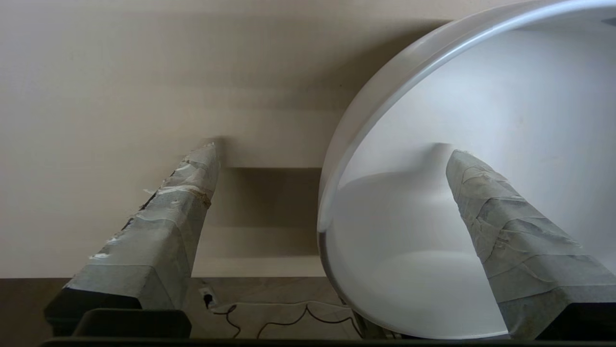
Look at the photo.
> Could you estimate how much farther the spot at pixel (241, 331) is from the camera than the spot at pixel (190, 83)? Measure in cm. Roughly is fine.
144 cm
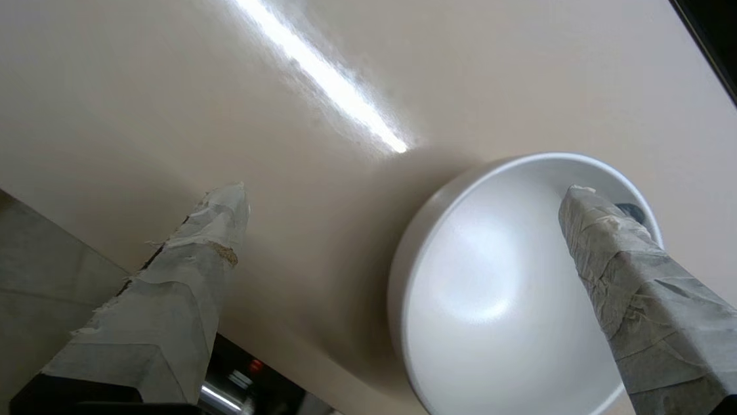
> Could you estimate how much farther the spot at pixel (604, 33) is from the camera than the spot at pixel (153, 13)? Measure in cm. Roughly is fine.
7 cm
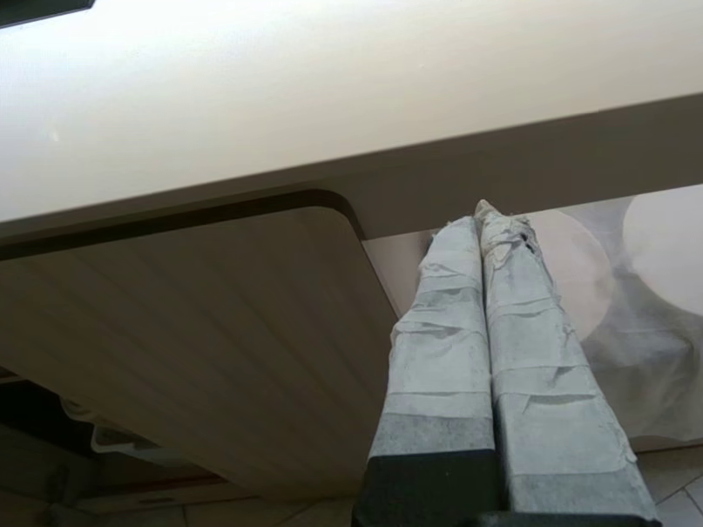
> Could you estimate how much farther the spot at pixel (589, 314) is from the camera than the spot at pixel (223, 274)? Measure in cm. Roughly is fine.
21 cm
